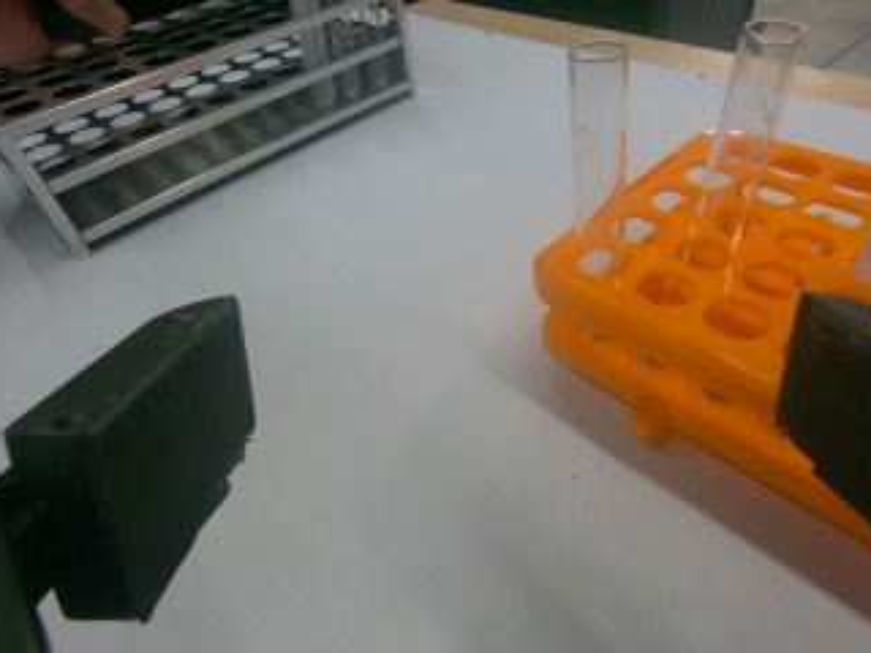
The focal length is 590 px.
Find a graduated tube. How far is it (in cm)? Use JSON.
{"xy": [771, 42], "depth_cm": 14.1}
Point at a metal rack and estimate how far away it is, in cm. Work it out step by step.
Location: (118, 126)
Endpoints: (8, 170), (406, 47)
Size in pixels = sqrt((406 - 8)**2 + (170 - 47)**2) = 417 px
True size ~ 24.2 cm
Distance from the camera = focal length * true size / size in pixels = 590 * 24.2 / 417 = 34.2 cm
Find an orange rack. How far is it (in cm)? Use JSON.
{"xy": [668, 330], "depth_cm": 16.6}
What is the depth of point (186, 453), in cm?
7.4
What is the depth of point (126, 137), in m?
0.314
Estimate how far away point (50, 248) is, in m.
0.323
